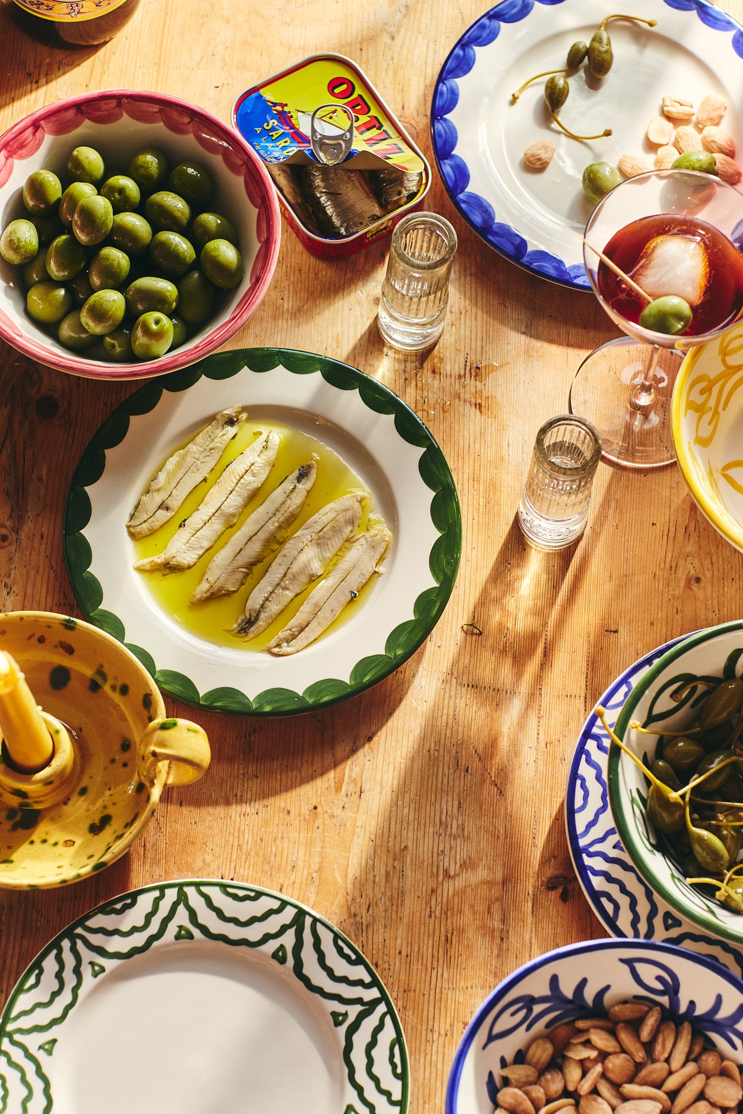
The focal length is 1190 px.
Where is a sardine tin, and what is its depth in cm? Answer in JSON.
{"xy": [292, 145], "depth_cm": 69.4}
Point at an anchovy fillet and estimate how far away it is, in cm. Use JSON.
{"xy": [219, 507], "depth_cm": 66.3}
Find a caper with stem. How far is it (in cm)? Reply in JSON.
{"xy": [557, 101], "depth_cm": 71.9}
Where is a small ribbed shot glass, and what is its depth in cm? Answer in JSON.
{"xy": [417, 282], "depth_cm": 67.1}
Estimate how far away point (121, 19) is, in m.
0.734
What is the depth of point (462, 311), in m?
0.709
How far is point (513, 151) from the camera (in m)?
0.718
